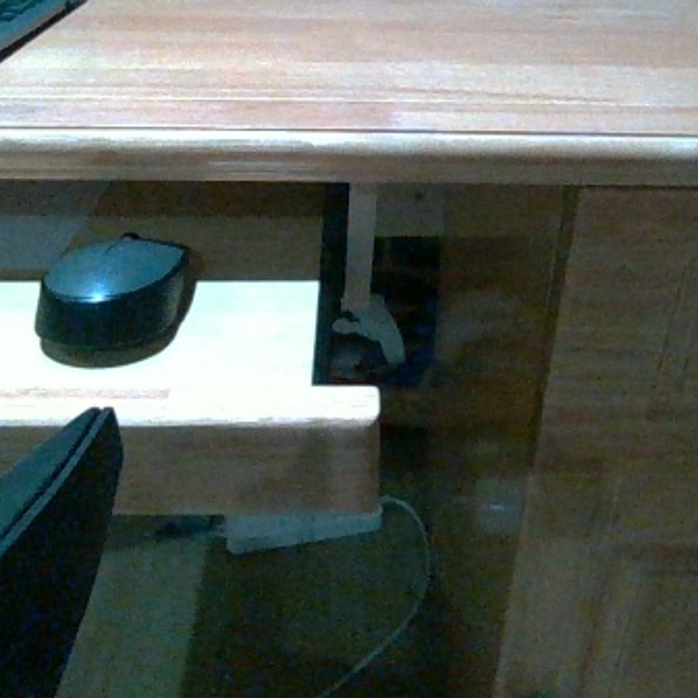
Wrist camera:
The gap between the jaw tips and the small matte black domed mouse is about 0.272m.
